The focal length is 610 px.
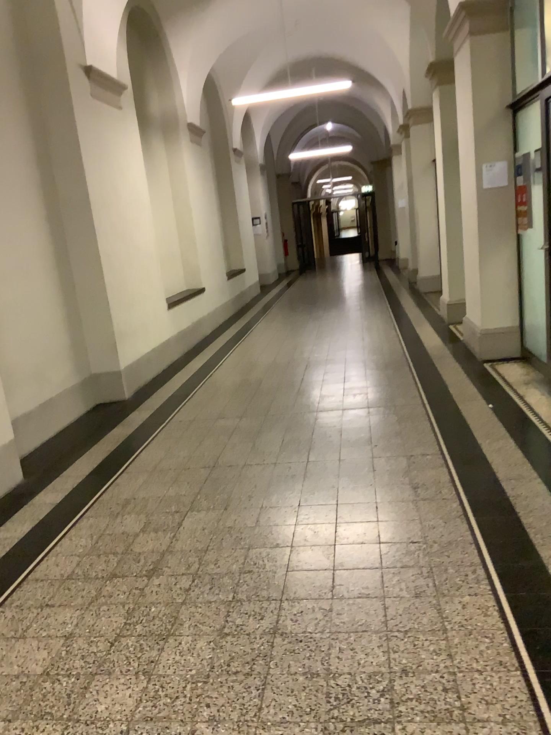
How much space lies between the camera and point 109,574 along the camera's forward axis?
273cm

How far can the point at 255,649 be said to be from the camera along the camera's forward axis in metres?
2.14

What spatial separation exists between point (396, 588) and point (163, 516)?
4.48ft

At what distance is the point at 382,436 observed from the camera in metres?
4.05

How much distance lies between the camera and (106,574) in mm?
2734

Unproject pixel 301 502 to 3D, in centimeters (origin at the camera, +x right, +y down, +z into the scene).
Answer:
(14, 76, 323)

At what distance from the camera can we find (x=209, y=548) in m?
2.86

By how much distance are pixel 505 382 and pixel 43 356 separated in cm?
369

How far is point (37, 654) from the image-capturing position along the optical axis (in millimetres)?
2252

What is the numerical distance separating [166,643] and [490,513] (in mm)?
1574

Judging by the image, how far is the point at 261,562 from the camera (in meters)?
2.69

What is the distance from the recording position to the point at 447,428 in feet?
13.4

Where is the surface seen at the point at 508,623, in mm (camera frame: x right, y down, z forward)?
(808, 911, 2111)

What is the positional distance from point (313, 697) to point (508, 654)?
645 millimetres

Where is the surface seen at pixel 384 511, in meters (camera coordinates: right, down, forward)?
(0.55, 0.75, 3.03)

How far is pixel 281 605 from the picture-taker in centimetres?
237

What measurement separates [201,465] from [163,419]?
1129 millimetres

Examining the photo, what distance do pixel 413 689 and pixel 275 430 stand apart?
8.46 ft
